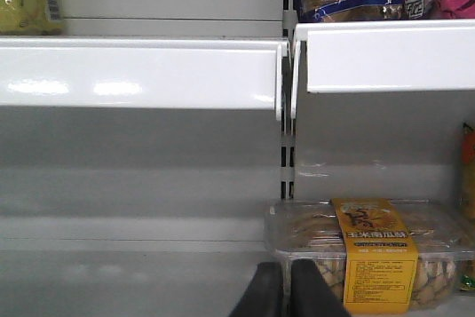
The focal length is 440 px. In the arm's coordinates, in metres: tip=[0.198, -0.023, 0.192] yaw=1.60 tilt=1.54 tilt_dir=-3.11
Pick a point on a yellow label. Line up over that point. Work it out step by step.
Yellow label: pixel (379, 244)
Going straight down, the gripper lands: below the image
Error right in the image ≈ 0.105 m
Error up in the image ≈ 0.301 m
Image right, in the arm's axes = (cos(yaw), sin(yaw)) = (cos(1.60), sin(1.60)) = (-0.029, 1.000)
Image up, in the arm's axes = (-sin(yaw), cos(yaw)) = (-1.000, -0.029)
Move = error right × image right + error up × image up = 0.105 × (-0.029, 1.000) + 0.301 × (-1.000, -0.029) = (-0.304, 0.096) m
Goal = tip + move = (0.198, -0.023) + (-0.304, 0.096) = (-0.106, 0.073) m
Distance to move = √((-0.304)² + 0.096²) = 0.319 m
Lined up before the move (within 0.02 m)? 0.319 ≥ 0.02, so no
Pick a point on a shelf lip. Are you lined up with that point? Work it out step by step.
Shelf lip: pixel (46, 71)
Going straight down, the gripper lands: below the image
Error right in the image ≈ -0.112 m
Error up in the image ≈ 0.116 m
Image right, in the arm's axes = (cos(yaw), sin(yaw)) = (cos(1.60), sin(1.60)) = (-0.029, 1.000)
Image up, in the arm's axes = (-sin(yaw), cos(yaw)) = (-1.000, -0.029)
Move = error right × image right + error up × image up = -0.112 × (-0.029, 1.000) + 0.116 × (-1.000, -0.029) = (-0.113, -0.115) m
Goal = tip + move = (0.198, -0.023) + (-0.113, -0.115) = (0.085, -0.138) m
Distance to move = √((-0.113)² + (-0.115)²) = 0.161 m
Lined up (within 0.02 m)? 0.161 ≥ 0.02, so no
